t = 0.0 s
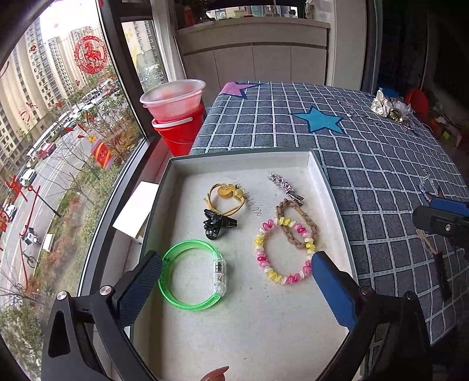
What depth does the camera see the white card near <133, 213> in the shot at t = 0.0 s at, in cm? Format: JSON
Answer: {"result_cm": 72.2}
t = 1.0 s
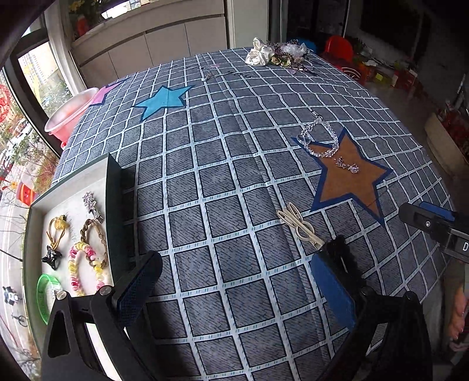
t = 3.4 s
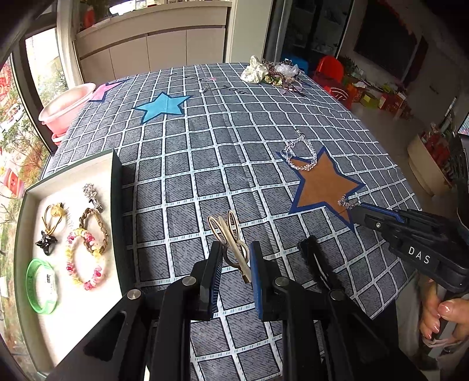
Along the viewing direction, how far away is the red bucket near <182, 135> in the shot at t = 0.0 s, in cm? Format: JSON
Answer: {"result_cm": 96.9}
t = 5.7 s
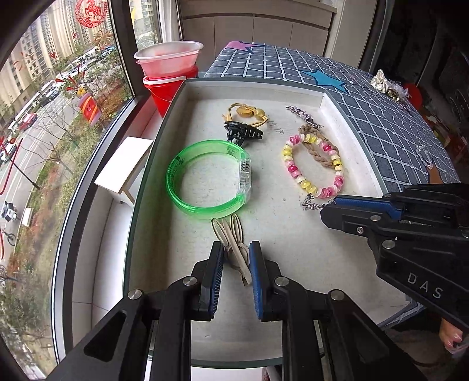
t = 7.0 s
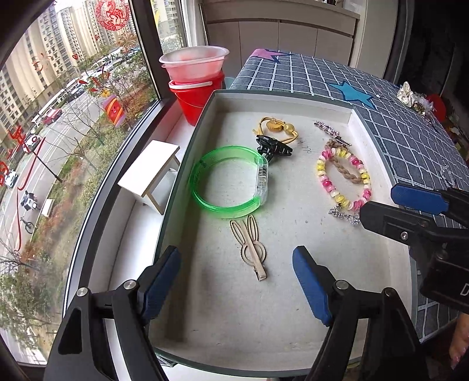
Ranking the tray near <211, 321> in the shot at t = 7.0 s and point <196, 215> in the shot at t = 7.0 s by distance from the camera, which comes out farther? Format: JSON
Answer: {"result": "point <196, 215> in the shot at t = 7.0 s"}
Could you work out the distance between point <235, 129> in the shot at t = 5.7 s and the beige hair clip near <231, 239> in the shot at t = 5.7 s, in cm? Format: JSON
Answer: {"result_cm": 10.8}
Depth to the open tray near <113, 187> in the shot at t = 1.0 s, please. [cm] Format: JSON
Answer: {"result_cm": 17.2}
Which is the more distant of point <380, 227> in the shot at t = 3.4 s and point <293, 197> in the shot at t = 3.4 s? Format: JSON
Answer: {"result": "point <293, 197> in the shot at t = 3.4 s"}
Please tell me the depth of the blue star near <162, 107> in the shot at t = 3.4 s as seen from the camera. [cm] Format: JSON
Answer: {"result_cm": 31.0}
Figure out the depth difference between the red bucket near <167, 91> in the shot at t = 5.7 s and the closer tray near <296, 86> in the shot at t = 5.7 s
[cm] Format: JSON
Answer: {"result_cm": 59.7}
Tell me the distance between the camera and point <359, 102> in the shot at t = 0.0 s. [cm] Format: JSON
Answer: {"result_cm": 41.1}
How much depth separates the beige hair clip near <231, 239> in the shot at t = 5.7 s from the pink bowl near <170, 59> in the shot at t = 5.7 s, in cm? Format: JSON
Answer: {"result_cm": 51.3}
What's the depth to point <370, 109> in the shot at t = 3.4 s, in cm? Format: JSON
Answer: {"result_cm": 183.9}
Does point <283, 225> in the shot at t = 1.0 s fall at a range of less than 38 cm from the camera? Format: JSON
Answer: {"result": true}
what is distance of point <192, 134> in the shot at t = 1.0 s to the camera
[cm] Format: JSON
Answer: {"result_cm": 22.9}
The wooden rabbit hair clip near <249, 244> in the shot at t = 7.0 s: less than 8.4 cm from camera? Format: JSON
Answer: {"result": false}
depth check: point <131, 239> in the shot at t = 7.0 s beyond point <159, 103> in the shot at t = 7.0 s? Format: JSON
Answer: {"result": false}
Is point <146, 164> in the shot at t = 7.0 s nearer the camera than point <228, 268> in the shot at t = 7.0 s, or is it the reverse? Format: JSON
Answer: {"result": "point <228, 268> in the shot at t = 7.0 s"}
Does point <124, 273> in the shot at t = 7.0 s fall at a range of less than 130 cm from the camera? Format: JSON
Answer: {"result": true}
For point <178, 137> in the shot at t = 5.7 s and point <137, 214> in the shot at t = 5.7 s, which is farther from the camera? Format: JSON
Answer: {"result": "point <178, 137> in the shot at t = 5.7 s"}
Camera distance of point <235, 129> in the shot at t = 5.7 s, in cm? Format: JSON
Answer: {"result_cm": 17.1}
